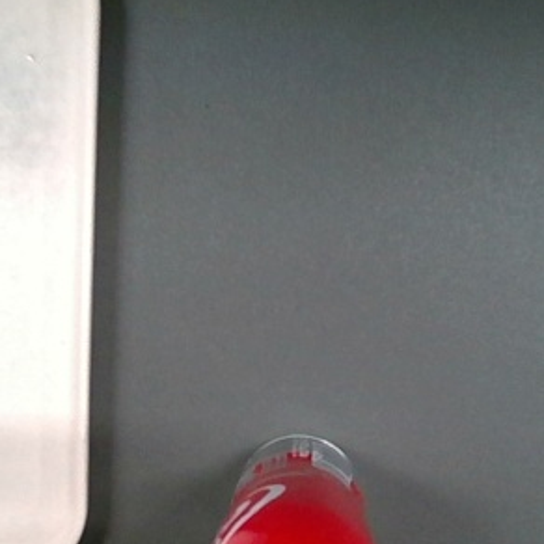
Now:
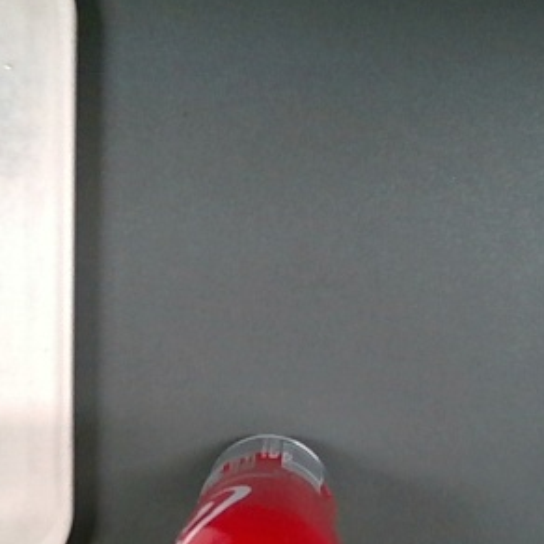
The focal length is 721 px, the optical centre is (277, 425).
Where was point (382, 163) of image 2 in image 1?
[406, 156]
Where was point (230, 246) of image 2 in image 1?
[250, 240]
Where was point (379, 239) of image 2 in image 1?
[401, 234]
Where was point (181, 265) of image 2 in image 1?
[201, 258]
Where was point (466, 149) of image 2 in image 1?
[491, 144]
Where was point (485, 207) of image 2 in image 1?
[509, 203]
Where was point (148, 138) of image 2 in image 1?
[169, 130]
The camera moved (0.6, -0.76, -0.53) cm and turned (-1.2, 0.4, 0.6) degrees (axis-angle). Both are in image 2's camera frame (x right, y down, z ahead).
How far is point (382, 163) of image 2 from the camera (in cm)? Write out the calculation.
Match in image 1: (406, 156)
Lens distortion: small
With the camera's turn undone = (406, 156) rotated by (1.2, -0.4, -0.6) degrees = (399, 138)
Parallax in y = 138 - 163 = -25 px
Pixels from centre = 138 - 425 = -287 px
Depth = (focal length * move down - pixels from centre * move ahead) / parallax = (721 * (-0.76) - (-287) * (-0.53)) / (-25) = (-547.96 - 152.11) / (-25) = -700.07 / (-25) = 28.0 cm
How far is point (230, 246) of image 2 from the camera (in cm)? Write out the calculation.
Match in image 1: (250, 240)
Lens distortion: small
With the camera's turn undone = (250, 240) rotated by (1.2, -0.4, -0.6) degrees = (243, 224)
Parallax in y = 224 - 246 = -22 px
Pixels from centre = 224 - 425 = -201 px
Depth = (focal length * move down - pixels from centre * move ahead) / parallax = (721 * (-0.76) - (-201) * (-0.53)) / (-22) = (-547.96 - 106.53) / (-22) = -654.49 / (-22) = 29.7 cm
